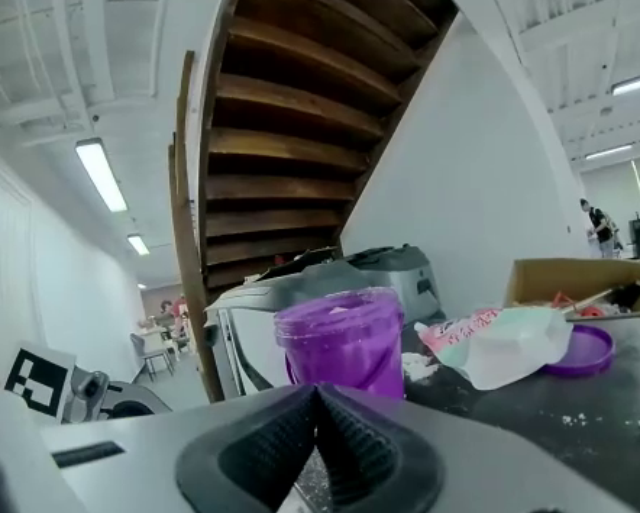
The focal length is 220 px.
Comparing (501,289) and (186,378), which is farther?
(186,378)

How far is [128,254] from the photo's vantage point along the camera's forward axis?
3357 mm

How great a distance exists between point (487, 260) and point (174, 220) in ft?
7.064

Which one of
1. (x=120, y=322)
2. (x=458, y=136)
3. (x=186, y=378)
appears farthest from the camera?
(x=120, y=322)

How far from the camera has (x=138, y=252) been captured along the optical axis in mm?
3383

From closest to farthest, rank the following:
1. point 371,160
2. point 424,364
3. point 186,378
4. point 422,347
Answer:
point 424,364 → point 422,347 → point 371,160 → point 186,378

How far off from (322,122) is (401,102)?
635 mm

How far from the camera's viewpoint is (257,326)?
0.604 meters

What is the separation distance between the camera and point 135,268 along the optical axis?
3.405m

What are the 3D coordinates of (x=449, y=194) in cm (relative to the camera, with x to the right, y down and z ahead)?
(82.6, -40.9, 127.0)

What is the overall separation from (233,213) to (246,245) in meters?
0.321

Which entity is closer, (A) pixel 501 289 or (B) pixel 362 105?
(A) pixel 501 289

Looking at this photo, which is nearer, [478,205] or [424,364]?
[424,364]

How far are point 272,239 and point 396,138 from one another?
4.170 feet

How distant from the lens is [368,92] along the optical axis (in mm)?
1218

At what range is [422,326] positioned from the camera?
48.0 cm

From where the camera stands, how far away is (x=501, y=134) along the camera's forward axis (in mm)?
963

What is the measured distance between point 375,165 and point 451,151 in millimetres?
594

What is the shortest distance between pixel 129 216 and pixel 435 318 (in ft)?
13.509

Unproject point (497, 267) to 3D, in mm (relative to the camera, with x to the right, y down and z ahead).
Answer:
(1063, 44, 1095)

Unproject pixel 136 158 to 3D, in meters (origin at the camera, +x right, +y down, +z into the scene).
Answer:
(-1.903, -1.064, 1.826)

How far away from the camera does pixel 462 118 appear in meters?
1.105

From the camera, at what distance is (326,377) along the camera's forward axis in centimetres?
21.2
